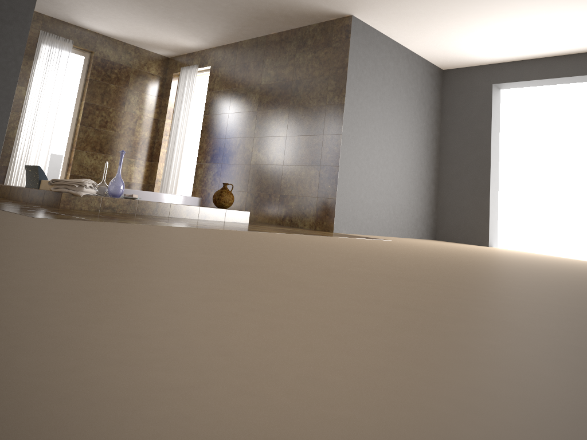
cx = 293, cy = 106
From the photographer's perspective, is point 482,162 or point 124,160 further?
point 124,160

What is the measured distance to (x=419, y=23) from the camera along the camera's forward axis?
5854 millimetres

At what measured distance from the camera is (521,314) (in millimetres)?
1066

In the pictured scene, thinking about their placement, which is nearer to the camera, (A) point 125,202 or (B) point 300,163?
(A) point 125,202

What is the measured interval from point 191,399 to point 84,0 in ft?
21.6

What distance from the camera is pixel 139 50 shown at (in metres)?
8.01

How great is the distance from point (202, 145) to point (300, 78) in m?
1.99

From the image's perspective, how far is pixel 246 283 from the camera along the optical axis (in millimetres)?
1076

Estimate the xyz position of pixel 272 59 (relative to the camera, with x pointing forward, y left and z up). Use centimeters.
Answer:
(662, 29, 62)

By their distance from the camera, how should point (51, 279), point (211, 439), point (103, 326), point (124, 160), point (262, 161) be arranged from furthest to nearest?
point (124, 160), point (262, 161), point (51, 279), point (103, 326), point (211, 439)

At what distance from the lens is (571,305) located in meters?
1.32

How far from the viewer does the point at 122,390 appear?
16.4 inches

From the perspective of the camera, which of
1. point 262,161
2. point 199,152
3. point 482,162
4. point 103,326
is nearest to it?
point 103,326

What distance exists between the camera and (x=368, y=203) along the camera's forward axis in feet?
19.1

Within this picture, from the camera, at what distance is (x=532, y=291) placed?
155cm

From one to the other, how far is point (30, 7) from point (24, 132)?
405cm

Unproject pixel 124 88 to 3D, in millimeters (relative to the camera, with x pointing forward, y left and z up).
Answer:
(7775, 2650, 276)

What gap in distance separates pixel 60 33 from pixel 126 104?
56.1 inches

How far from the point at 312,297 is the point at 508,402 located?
21.3 inches

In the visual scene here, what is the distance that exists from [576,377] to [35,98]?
7.31m

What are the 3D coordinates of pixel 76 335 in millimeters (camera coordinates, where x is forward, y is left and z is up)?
(560, 245, -259)

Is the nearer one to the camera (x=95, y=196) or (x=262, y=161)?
(x=95, y=196)

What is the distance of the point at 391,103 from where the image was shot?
6.33m
